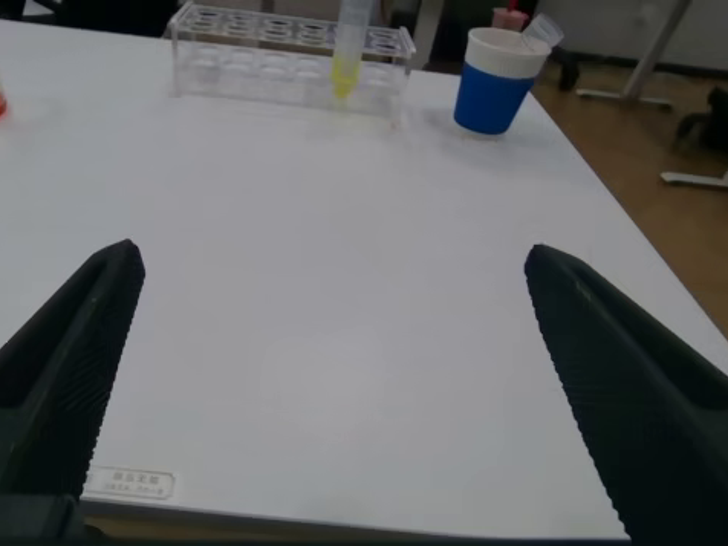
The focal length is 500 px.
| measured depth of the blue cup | 0.447 metres |
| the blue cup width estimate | 0.064 metres |
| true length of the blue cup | 0.102 metres |
